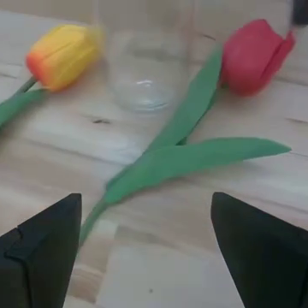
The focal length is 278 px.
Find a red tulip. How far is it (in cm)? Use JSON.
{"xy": [256, 57], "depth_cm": 14.3}
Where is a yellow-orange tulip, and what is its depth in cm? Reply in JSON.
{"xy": [61, 53], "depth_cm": 16.2}
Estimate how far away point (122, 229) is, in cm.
15.6
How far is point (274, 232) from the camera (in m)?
0.071
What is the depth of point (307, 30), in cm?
17.9
